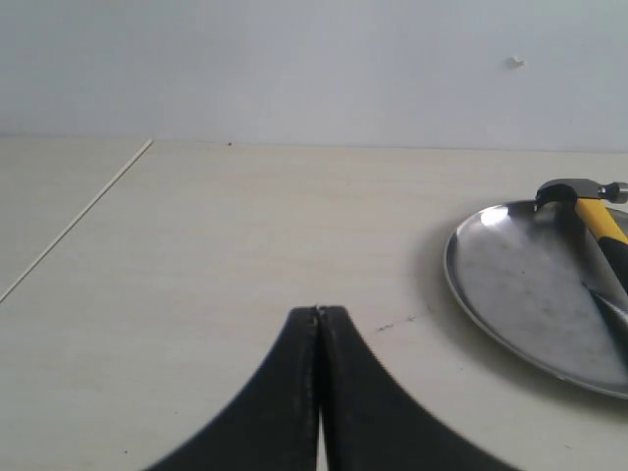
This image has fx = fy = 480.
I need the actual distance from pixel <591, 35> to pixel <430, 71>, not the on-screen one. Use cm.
19.2 cm.
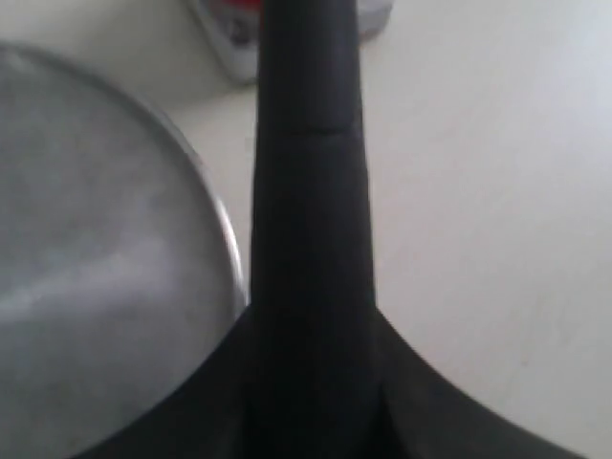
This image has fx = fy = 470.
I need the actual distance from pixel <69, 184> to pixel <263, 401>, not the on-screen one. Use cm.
16.1 cm.
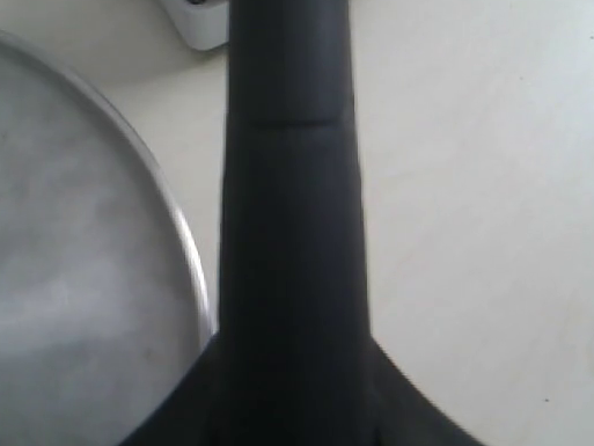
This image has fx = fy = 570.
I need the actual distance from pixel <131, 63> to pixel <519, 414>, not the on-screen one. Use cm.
17.7 cm.
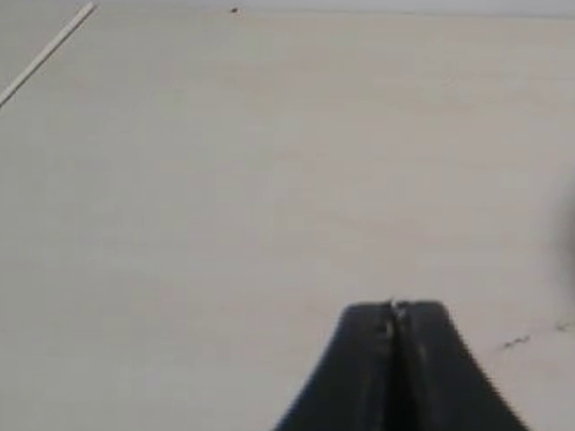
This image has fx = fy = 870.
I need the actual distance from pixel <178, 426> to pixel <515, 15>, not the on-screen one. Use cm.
44.6 cm.
